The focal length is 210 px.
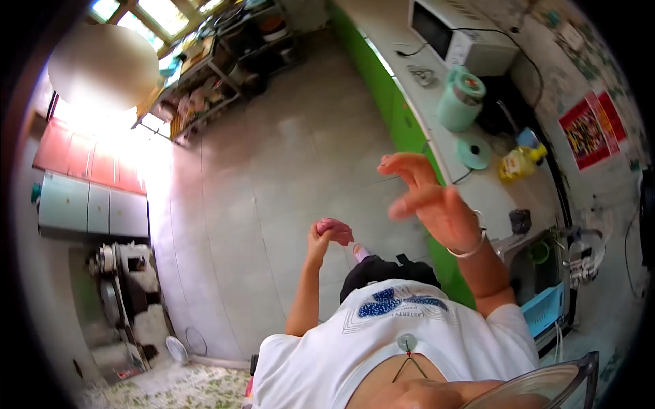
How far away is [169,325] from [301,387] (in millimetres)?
2781

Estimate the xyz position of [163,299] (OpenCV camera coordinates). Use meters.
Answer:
(-2.124, 1.010, 1.781)

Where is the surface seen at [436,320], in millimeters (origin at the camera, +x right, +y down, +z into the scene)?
(141, 146, 248)

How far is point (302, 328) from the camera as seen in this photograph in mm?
400

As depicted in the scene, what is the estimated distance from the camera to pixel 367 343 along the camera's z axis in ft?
0.764

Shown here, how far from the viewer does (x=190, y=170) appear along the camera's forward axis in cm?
191.7

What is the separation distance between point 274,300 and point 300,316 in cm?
128.7

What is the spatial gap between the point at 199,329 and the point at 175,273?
664mm

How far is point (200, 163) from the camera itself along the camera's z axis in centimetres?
186.8

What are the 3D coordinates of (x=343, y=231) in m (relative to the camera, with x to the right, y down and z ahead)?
(0.021, 0.040, 0.586)

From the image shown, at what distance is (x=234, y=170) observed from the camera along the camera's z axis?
177.6cm

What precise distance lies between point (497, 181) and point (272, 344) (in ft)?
2.837

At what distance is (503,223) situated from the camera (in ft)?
1.949

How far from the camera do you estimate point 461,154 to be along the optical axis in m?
0.642

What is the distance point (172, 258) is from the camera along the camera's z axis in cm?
181.4

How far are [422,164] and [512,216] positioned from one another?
0.694 meters

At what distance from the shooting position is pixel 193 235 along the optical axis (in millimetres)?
1760
